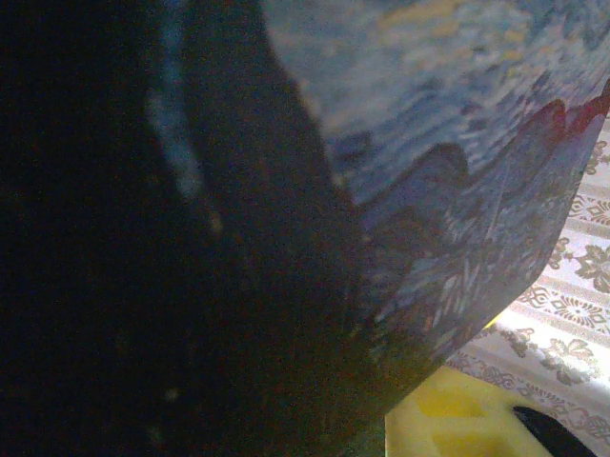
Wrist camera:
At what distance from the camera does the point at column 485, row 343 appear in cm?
57.9 cm
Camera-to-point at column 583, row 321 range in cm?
51.2 cm
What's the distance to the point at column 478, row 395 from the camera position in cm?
6.5 cm
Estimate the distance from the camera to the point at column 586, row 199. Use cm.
51.6 cm
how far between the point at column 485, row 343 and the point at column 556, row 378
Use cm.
9.9 cm
